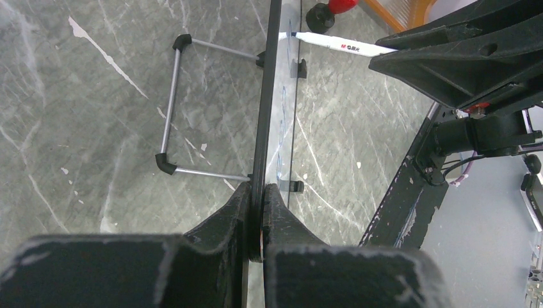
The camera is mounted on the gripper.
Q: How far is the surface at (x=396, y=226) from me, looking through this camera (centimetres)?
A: 44.4
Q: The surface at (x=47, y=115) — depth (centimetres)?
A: 23.8
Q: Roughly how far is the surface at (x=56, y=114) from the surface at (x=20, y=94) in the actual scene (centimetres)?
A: 2.9
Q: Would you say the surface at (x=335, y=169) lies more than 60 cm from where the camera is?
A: no
